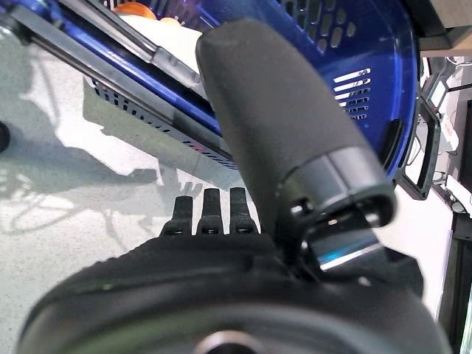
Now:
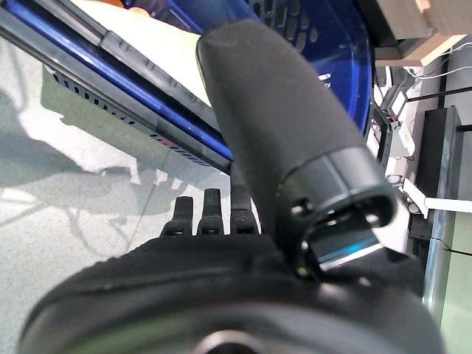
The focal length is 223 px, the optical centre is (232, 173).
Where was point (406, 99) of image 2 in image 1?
[447, 89]
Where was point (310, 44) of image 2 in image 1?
[347, 39]
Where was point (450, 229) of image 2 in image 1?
out of view
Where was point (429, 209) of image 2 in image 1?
out of view
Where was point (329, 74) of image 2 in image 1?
[369, 69]
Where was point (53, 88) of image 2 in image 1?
[94, 101]
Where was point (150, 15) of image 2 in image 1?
[180, 23]
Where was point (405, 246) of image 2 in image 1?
[449, 248]
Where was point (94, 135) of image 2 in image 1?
[130, 143]
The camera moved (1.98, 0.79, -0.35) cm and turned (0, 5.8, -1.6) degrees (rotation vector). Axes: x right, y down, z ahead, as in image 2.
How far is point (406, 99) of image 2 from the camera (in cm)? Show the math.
Match in image 1: (447, 89)
Lens distortion: small
Corrected for the turn = (447, 89) rotated by (0, -5.8, 1.6) degrees = (409, 101)
Disparity in x = 409 - 406 = 3 px, too small to triangulate
Estimated depth: about 109.4 cm
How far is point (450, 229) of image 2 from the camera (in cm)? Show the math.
Match in image 1: out of view, so can't triangulate
Estimated depth: about 121.6 cm
